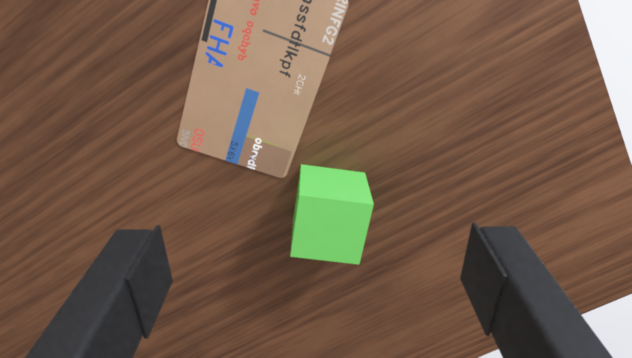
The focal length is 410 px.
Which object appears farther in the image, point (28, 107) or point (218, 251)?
point (218, 251)

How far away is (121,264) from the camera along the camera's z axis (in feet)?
0.303

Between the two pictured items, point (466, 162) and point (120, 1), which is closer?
point (120, 1)

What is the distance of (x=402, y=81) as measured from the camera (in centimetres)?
18.1

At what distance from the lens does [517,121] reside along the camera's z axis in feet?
0.620

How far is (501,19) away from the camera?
170 millimetres

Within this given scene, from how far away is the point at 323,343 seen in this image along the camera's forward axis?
0.820 ft

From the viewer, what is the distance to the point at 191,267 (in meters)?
0.224

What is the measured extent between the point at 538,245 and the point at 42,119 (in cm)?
25.5

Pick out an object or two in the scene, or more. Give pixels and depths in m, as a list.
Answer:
- card (258, 78): 0.179 m
- cube (331, 215): 0.174 m

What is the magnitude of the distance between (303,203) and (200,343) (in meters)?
0.136

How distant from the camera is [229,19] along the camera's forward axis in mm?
168

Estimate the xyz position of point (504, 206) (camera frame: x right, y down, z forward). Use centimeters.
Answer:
(9.7, 1.4, 20.9)

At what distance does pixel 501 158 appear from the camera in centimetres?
19.7

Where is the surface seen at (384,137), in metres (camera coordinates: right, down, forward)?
(0.032, -0.019, 0.192)

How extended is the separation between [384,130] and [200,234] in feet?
0.358

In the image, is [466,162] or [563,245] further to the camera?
[563,245]

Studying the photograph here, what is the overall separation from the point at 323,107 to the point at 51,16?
0.389 ft
